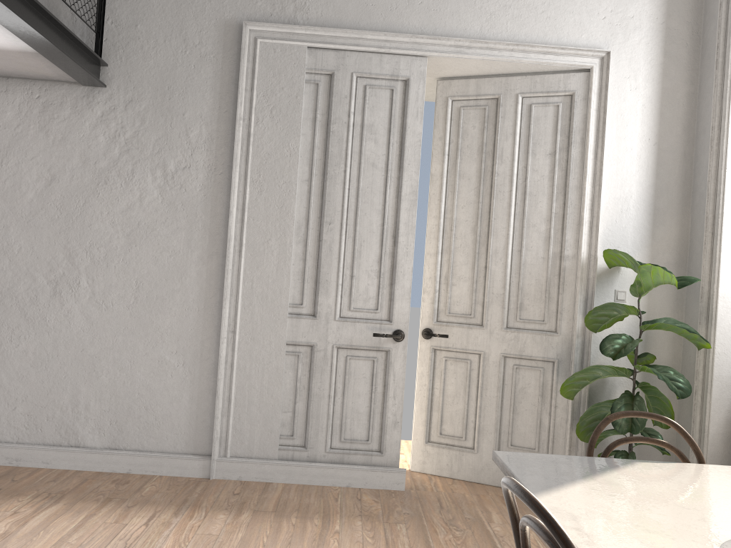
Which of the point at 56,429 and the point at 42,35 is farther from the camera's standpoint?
the point at 56,429

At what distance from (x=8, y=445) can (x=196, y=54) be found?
276 centimetres

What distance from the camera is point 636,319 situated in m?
4.13

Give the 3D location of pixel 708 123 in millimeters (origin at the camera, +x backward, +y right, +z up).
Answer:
(-4011, 2174, 987)

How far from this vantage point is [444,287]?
4.48 metres

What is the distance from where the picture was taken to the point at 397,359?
411 centimetres

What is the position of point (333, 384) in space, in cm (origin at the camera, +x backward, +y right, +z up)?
(-411, -21, -68)

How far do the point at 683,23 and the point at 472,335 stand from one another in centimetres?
248

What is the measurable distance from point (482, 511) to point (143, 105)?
3.29 m

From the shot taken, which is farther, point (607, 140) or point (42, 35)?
point (607, 140)

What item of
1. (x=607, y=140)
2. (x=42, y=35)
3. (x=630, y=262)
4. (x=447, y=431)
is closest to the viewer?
(x=42, y=35)

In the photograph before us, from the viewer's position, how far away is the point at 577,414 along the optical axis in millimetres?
4114

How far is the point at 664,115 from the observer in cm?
415

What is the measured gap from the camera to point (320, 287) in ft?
13.4

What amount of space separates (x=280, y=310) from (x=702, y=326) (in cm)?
261

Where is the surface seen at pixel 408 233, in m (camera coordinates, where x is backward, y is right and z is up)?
(-4.12, 0.28, 0.30)

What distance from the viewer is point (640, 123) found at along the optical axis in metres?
4.14

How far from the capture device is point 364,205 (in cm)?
414

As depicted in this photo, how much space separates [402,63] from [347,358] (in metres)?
1.96

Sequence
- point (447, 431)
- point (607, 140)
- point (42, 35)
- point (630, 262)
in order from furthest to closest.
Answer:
point (447, 431)
point (607, 140)
point (630, 262)
point (42, 35)

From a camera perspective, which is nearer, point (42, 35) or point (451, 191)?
point (42, 35)

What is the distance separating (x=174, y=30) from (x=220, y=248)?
1.44 meters

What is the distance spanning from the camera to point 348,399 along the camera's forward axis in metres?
4.13
